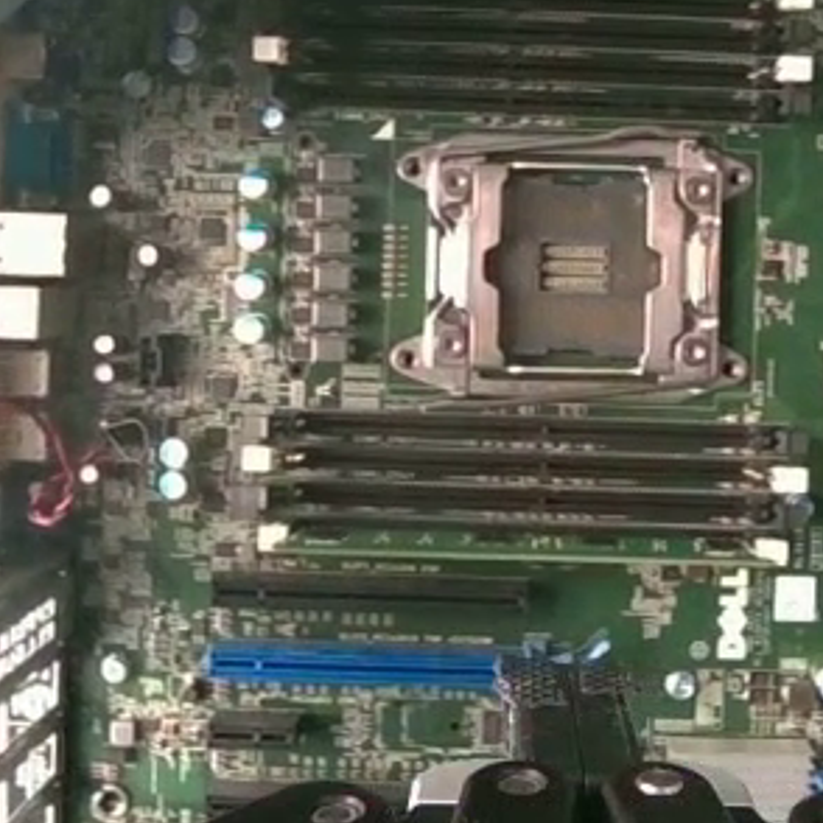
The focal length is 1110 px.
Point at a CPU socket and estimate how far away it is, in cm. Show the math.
Pixel: (575, 247)
Endpoints: (429, 264), (718, 264)
Size in pixels = 718 - 429 = 289 px
Real size ~ 8.4 cm
Depth = focal length * real size / size in pixels = 1110 * 8.4 / 289 = 32.3 cm
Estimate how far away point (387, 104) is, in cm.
32.5
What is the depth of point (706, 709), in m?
0.324
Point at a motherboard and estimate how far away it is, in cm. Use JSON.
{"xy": [510, 281], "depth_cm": 32.2}
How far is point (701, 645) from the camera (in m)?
0.324
